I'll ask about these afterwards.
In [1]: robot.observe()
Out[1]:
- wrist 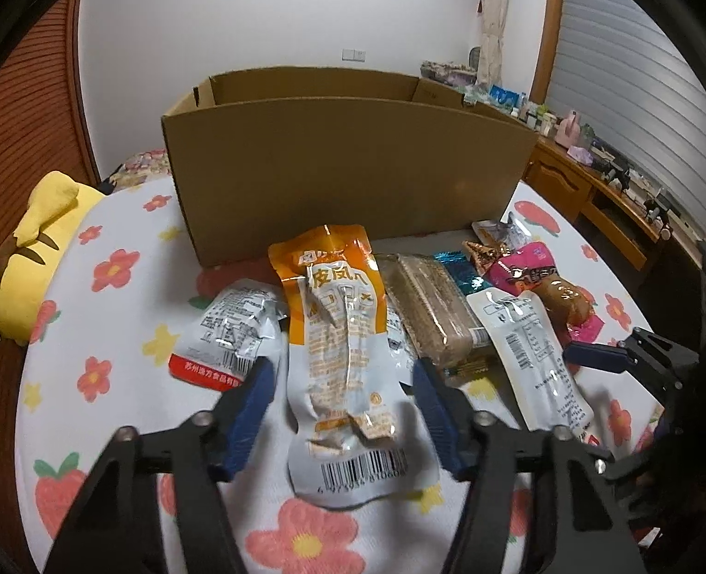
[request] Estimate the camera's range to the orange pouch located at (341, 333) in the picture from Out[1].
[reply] Approx. 14.2cm
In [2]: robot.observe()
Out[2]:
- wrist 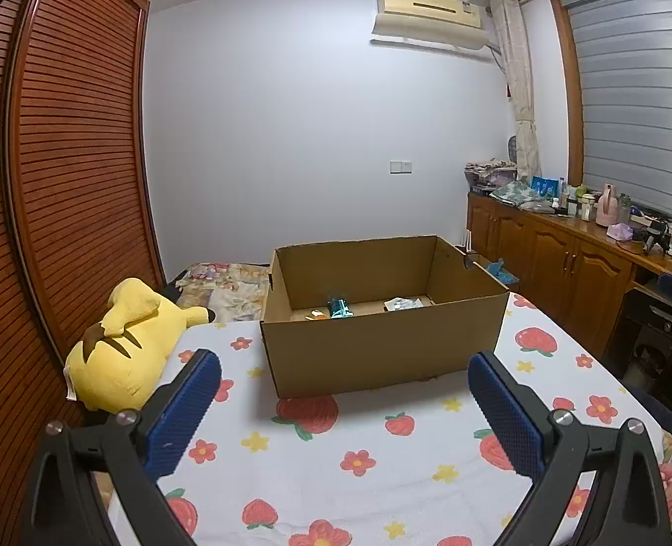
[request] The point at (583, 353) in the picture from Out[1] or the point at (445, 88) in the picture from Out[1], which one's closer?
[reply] The point at (583, 353) in the picture from Out[1]
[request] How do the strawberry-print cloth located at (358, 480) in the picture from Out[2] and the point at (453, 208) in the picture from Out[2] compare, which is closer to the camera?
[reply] The strawberry-print cloth located at (358, 480) in the picture from Out[2]
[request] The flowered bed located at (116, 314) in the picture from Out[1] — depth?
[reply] Approx. 15.8cm
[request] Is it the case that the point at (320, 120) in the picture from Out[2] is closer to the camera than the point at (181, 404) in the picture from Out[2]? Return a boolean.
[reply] False
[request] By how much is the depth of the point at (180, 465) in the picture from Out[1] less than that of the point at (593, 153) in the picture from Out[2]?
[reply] 122.6cm
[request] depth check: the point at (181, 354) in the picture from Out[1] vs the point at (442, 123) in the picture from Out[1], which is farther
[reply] The point at (442, 123) in the picture from Out[1]
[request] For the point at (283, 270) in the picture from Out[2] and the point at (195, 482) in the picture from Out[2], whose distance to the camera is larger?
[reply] The point at (283, 270) in the picture from Out[2]
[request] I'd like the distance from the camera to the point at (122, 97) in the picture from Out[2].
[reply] Approx. 79.3cm
